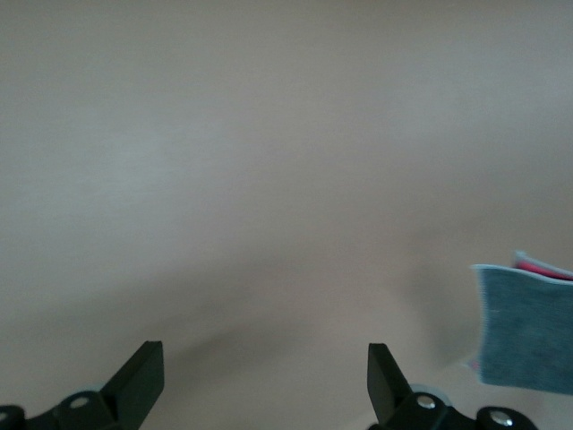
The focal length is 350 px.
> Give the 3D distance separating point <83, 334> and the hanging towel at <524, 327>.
approx. 0.446 m
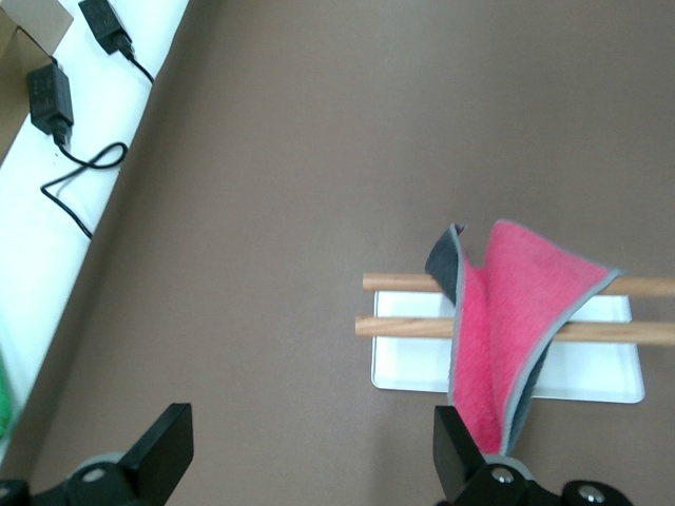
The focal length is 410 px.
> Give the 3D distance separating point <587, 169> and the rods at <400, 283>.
approx. 0.268 m
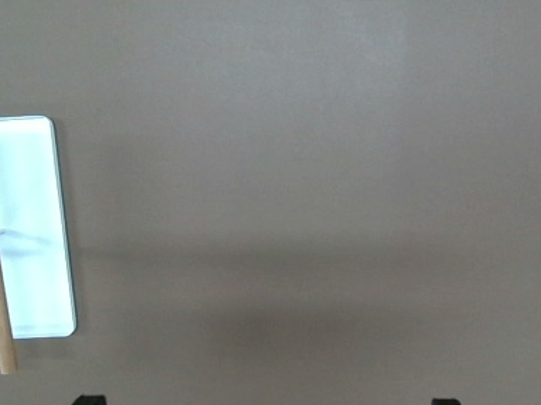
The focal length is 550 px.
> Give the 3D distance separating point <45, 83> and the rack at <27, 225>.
approx. 0.149 m
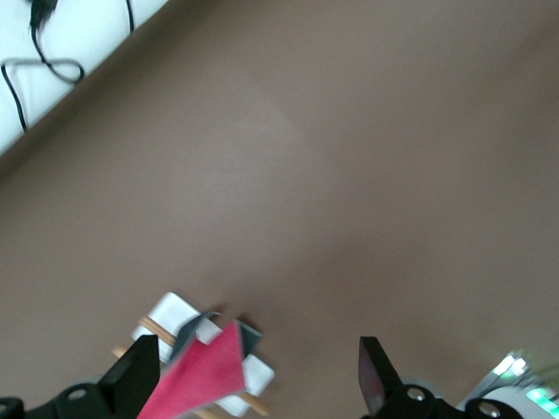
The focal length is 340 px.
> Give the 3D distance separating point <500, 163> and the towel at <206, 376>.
approx. 0.641 m
